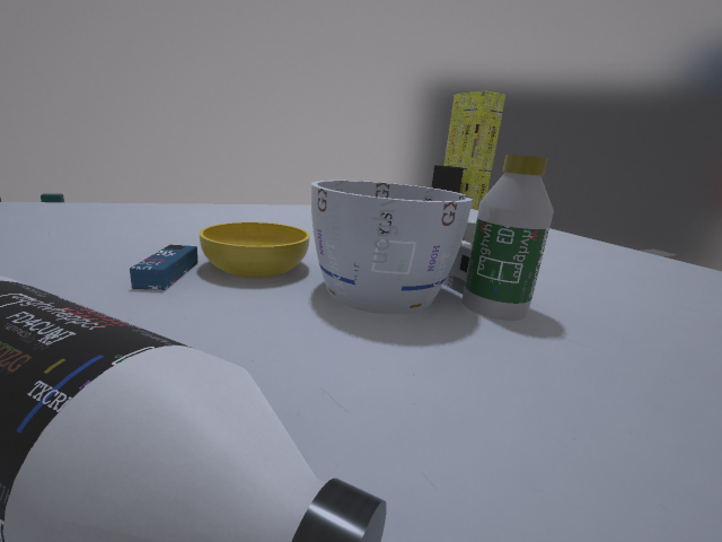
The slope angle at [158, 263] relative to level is 1°.
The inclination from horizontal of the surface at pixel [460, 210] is 88°.
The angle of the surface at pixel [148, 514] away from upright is 32°.
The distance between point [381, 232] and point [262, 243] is 20 cm.
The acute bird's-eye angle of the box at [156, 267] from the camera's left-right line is 87°.
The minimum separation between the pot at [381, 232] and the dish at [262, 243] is 2 cm.
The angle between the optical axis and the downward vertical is 72°.
